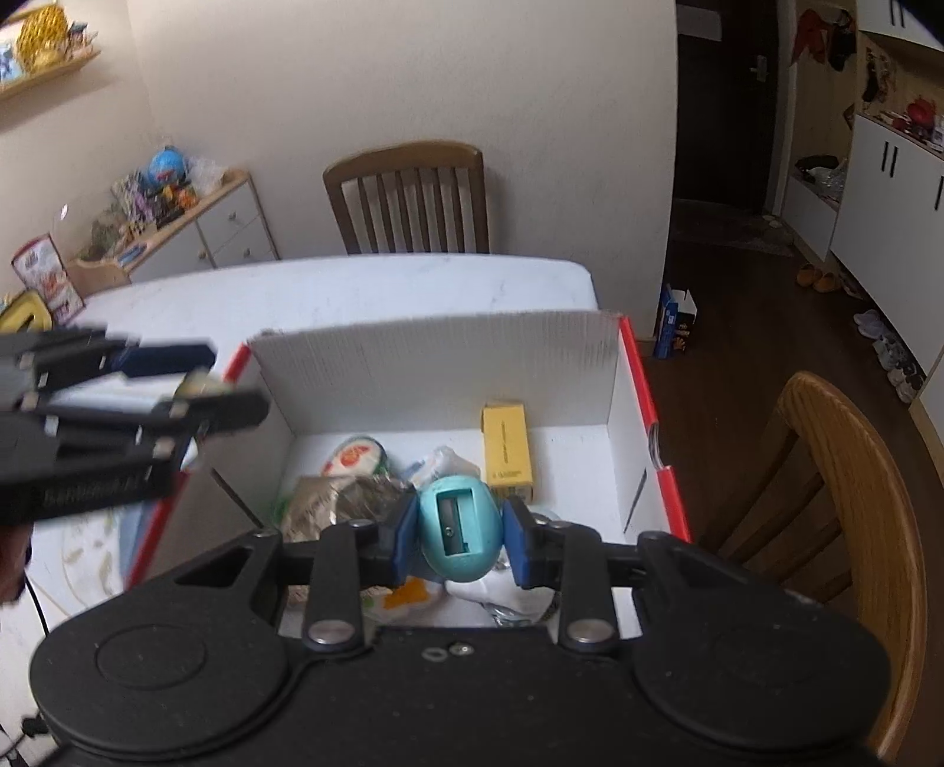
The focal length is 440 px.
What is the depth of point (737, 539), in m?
0.93
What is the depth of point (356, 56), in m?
0.89
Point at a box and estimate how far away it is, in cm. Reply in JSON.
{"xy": [411, 384], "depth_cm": 33.2}
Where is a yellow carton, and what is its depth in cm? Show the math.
Position in the image: (509, 475)
Edges: (484, 455), (529, 452)
Size in the image = sqrt((529 - 484)**2 + (455 - 452)**2) = 45 px
Actual size ~ 3.1 cm
Depth = focal length * actual size / size in the image = 440 * 3.1 / 45 = 30.3 cm
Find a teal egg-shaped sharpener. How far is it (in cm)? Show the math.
Position in the image: (460, 520)
Edges: (461, 476), (461, 582)
Size in the image = 582 - 476 = 106 px
Actual size ~ 3.3 cm
Depth = focal length * actual size / size in the image = 440 * 3.3 / 106 = 13.7 cm
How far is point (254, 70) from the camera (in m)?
0.92
